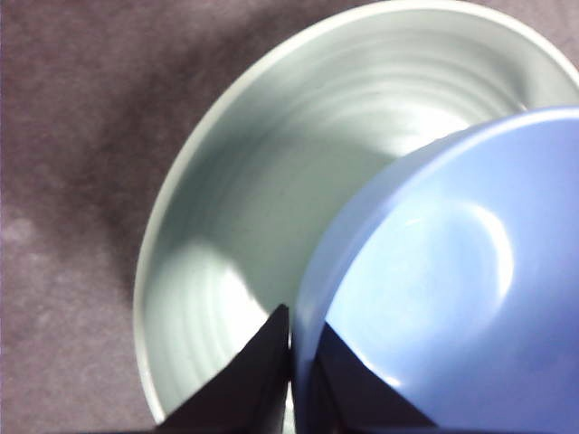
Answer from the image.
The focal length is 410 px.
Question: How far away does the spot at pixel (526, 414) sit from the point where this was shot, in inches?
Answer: about 6.1 in

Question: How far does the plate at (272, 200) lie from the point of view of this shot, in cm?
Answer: about 15.1 cm

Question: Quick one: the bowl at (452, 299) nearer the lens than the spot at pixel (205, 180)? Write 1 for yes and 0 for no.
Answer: 0

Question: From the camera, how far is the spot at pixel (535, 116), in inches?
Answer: about 3.8 in

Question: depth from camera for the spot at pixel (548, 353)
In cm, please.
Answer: about 16.3 cm

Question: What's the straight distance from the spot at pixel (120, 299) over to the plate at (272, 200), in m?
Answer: about 0.064 m

